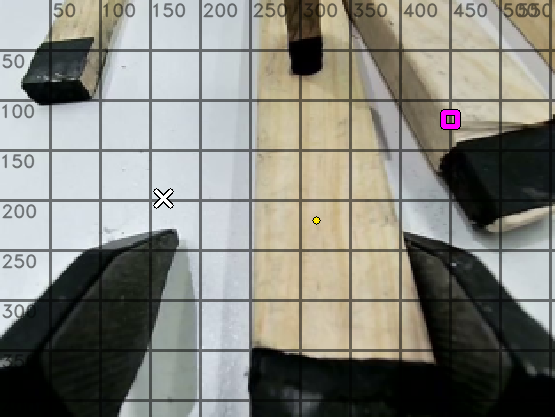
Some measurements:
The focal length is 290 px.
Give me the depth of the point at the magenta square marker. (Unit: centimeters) 9.5
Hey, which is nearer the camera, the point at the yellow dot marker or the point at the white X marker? point at the yellow dot marker
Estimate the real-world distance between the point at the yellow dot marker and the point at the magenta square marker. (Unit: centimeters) 5.8
